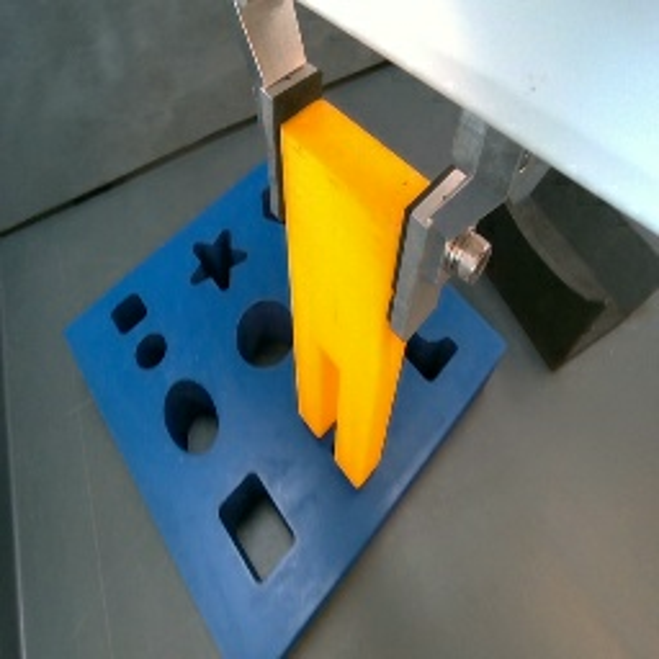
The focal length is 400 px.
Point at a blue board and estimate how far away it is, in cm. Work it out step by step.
Pixel: (196, 338)
Endpoints: (103, 296), (389, 511)
Span in the image = √((389 - 103)² + (511 - 296)²) = 358 px
Actual span ≈ 23.9 cm
Distance = focal length · actual span / span in the image = 400 · 23.9 / 358 = 26.7 cm
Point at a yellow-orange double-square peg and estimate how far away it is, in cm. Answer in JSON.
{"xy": [346, 196], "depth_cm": 12.3}
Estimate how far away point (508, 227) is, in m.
0.320
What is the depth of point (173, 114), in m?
0.422
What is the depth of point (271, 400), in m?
0.269
